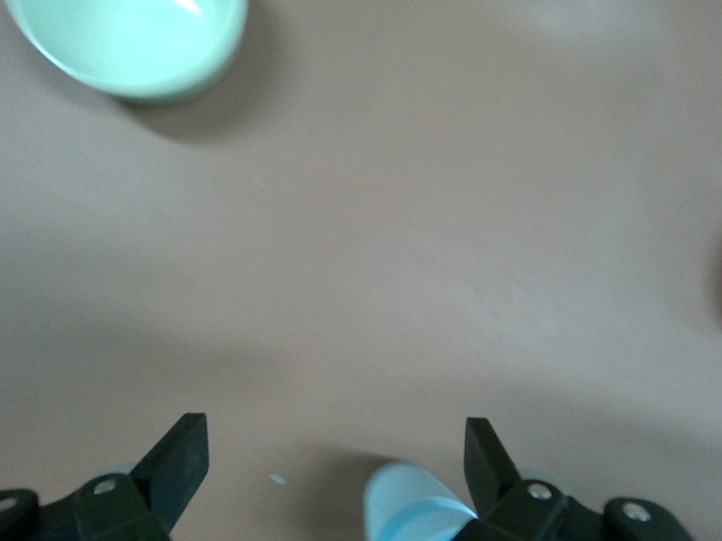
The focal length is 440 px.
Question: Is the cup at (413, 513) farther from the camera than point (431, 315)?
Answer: No

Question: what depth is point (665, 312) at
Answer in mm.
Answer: 372 millimetres

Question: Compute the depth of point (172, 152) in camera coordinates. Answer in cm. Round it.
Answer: 32 centimetres

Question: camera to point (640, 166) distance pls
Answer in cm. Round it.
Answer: 37 centimetres

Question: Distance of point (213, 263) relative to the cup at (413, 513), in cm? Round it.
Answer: 21 centimetres

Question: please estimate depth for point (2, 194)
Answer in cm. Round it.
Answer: 30 centimetres

